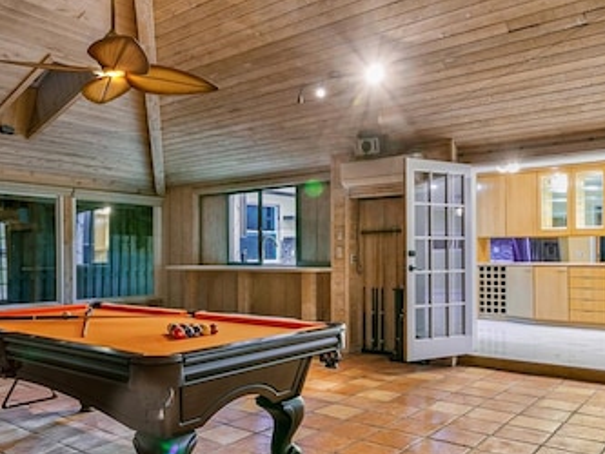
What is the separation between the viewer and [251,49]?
4920mm

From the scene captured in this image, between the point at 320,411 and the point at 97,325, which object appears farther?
the point at 320,411

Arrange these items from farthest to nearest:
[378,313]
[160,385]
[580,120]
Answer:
[378,313] → [580,120] → [160,385]

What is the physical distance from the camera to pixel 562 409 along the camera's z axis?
13.6 feet

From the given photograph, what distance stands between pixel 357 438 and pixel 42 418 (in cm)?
225

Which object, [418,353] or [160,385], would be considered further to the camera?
[418,353]

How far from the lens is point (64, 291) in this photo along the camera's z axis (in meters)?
7.00

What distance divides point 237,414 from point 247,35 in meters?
3.12

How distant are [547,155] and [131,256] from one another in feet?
18.6

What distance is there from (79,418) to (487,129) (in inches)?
175

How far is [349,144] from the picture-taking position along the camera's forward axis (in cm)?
627

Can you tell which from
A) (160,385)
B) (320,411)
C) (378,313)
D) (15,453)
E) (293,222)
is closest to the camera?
(160,385)

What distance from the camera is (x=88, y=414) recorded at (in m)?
3.86

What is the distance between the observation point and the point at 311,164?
6847 mm

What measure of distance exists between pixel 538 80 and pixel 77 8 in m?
3.81

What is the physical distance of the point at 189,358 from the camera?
2112 mm

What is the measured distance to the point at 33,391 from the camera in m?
4.57

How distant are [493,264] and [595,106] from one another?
494 centimetres

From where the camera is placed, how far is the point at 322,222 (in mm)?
7151

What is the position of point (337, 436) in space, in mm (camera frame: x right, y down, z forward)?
(218, 1356, 3458)

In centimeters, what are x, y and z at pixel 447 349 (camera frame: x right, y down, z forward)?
(147, 126, 558)

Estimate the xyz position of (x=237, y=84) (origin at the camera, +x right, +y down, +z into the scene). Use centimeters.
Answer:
(-66, -140, 547)

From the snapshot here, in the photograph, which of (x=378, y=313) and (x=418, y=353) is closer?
(x=418, y=353)
